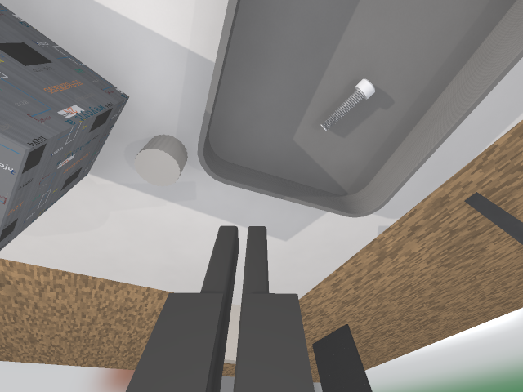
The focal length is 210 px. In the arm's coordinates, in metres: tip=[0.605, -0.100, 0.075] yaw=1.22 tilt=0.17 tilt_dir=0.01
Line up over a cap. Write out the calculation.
Cap: at (161, 160)
Where the gripper would land: (243, 173)
Offset right in the image: about -0.058 m
Offset up in the image: about 0.029 m
Image right, in the arm's axes = (cos(yaw), sin(yaw)) = (cos(1.22), sin(1.22)) = (0.344, 0.939)
Image up, in the arm's axes = (-sin(yaw), cos(yaw)) = (-0.939, 0.344)
Move = offset right * image right + offset up * image up = -0.058 * (0.344, 0.939) + 0.029 * (-0.939, 0.344) = (-0.047, -0.044) m
Goal = tip + move = (0.605, -0.100) + (-0.047, -0.044) = (0.558, -0.144) m
Length of the move = sqrt((-0.047)^2 + (-0.044)^2) = 0.064 m
Lined up before moving (within 0.02 m)? 0.064 >= 0.02, so no
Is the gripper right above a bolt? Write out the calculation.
Bolt: at (350, 102)
Where the gripper would land: (243, 173)
Offset right in the image: about 0.079 m
Offset up in the image: about 0.064 m
Image right, in the arm's axes = (cos(yaw), sin(yaw)) = (cos(1.22), sin(1.22)) = (0.344, 0.939)
Image up, in the arm's axes = (-sin(yaw), cos(yaw)) = (-0.939, 0.344)
Move = offset right * image right + offset up * image up = 0.079 * (0.344, 0.939) + 0.064 * (-0.939, 0.344) = (-0.033, 0.096) m
Goal = tip + move = (0.605, -0.100) + (-0.033, 0.096) = (0.572, -0.004) m
Length of the move = sqrt((-0.033)^2 + 0.096^2) = 0.102 m
Lined up (within 0.02 m)? 0.102 >= 0.02, so no
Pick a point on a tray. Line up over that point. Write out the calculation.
Tray: at (323, 68)
Where the gripper would land: (243, 173)
Offset right in the image: about 0.058 m
Offset up in the image: about 0.084 m
Image right, in the arm's axes = (cos(yaw), sin(yaw)) = (cos(1.22), sin(1.22)) = (0.344, 0.939)
Image up, in the arm's axes = (-sin(yaw), cos(yaw)) = (-0.939, 0.344)
Move = offset right * image right + offset up * image up = 0.058 * (0.344, 0.939) + 0.084 * (-0.939, 0.344) = (-0.059, 0.083) m
Goal = tip + move = (0.605, -0.100) + (-0.059, 0.083) = (0.546, -0.017) m
Length of the move = sqrt((-0.059)^2 + 0.083^2) = 0.102 m
Lined up before moving (within 0.02 m)? 0.102 >= 0.02, so no
